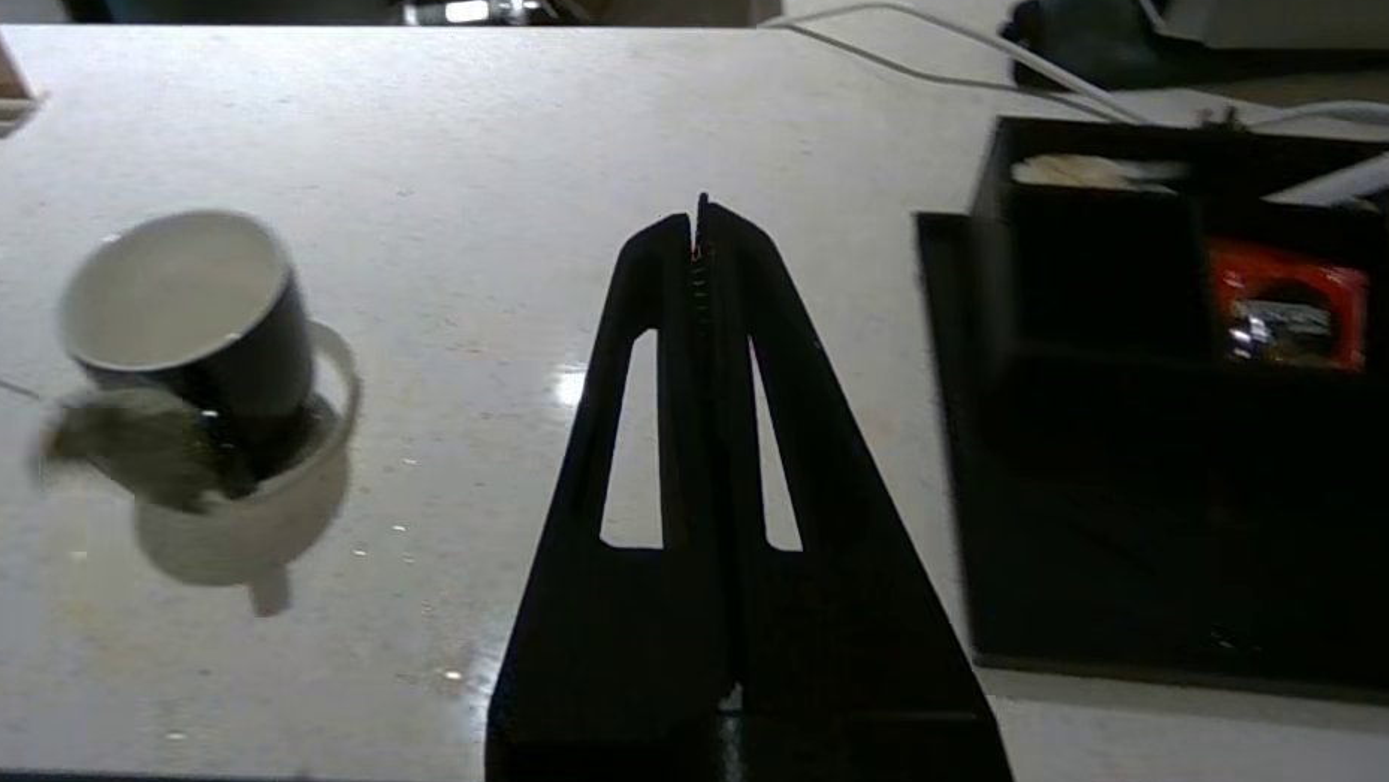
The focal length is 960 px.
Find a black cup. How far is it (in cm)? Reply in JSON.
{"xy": [187, 328], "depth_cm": 36.7}
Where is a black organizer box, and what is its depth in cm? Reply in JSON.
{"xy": [1092, 263], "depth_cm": 41.1}
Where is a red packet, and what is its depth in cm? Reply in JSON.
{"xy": [1286, 298], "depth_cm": 39.6}
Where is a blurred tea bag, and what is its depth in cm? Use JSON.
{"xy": [127, 441], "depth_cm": 38.0}
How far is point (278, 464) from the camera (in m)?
0.425
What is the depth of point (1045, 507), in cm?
38.0
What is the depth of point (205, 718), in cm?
35.7
